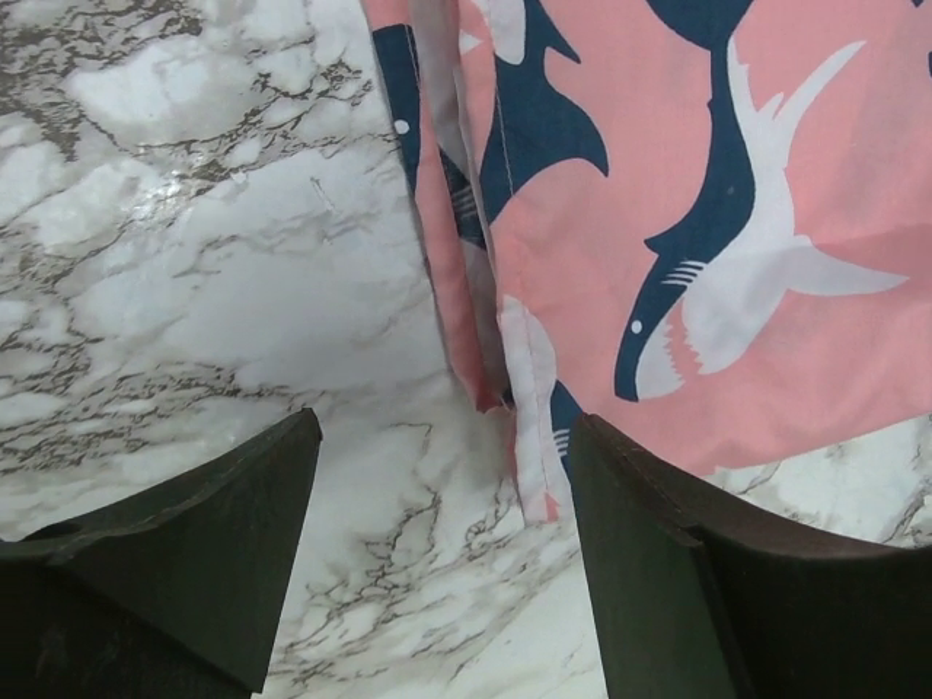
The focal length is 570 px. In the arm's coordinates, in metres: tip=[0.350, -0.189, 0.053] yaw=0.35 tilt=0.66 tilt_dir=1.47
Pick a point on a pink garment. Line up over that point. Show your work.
Pink garment: pixel (704, 174)
Going straight down, the gripper lands at: (413, 384)
Gap right in the picture: about 0.093 m
Gap up in the picture: about 0.065 m
Picture right, in the arm's axes = (cos(yaw), sin(yaw)) = (cos(0.35), sin(0.35)) = (0.939, 0.343)
Picture up, in the arm's axes = (-sin(yaw), cos(yaw)) = (-0.343, 0.939)
Move = gap right * picture right + gap up * picture up = 0.093 * (0.939, 0.343) + 0.065 * (-0.343, 0.939) = (0.065, 0.093) m
New position = tip + move = (0.350, -0.189) + (0.065, 0.093) = (0.415, -0.096) m
Length of the move = sqrt(0.065^2 + 0.093^2) = 0.113 m
Lined up already (within 0.02 m)? 0.113 >= 0.02, so no
